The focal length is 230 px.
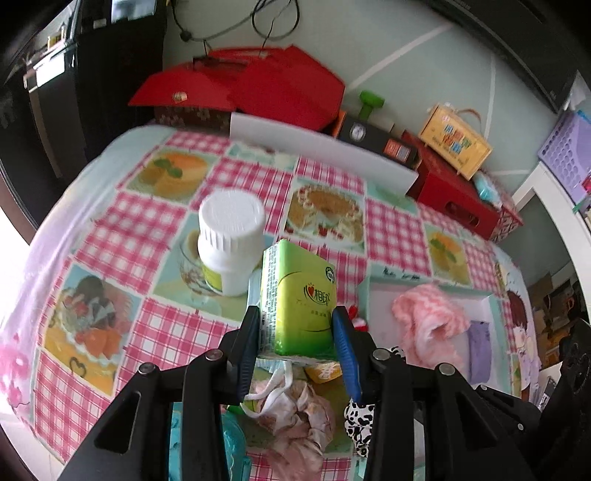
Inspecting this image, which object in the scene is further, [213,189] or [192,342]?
[213,189]

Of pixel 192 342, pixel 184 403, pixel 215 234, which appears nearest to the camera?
pixel 184 403

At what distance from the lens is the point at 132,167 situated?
0.275 meters

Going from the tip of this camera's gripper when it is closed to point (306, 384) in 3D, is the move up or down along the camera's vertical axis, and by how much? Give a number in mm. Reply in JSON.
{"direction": "down", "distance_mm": 68}

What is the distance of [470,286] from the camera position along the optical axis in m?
0.322

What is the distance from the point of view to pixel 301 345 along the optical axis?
0.100 metres

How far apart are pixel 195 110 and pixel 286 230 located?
465 mm

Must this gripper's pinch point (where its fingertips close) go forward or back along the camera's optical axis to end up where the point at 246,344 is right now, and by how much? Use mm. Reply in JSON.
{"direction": "back", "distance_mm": 45}

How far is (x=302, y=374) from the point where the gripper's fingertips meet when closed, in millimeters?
87

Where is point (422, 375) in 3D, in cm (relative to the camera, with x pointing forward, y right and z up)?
(6.6, 4.8, -4.5)

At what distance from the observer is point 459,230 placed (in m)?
0.397

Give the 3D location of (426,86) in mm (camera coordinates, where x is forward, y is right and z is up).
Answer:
(447, 392, 497)

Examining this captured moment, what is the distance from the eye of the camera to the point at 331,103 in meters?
0.380

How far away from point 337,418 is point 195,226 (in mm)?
264

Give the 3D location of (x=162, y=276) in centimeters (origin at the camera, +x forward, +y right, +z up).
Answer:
(21.4, -14.2, -2.4)

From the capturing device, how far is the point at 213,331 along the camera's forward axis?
0.201m

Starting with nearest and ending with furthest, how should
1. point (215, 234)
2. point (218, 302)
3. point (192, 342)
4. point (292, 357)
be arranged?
1. point (292, 357)
2. point (215, 234)
3. point (192, 342)
4. point (218, 302)

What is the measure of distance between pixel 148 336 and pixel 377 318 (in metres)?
0.248

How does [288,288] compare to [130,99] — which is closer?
[288,288]

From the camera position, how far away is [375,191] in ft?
1.227

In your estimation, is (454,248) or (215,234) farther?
(454,248)

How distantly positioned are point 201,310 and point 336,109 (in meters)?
0.421

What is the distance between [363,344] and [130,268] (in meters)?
0.243

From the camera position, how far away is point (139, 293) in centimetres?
19.7

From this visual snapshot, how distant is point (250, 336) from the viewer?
0.302 ft

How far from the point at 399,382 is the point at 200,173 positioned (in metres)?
0.337

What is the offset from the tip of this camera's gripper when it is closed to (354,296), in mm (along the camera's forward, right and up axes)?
(129, 71, -15)
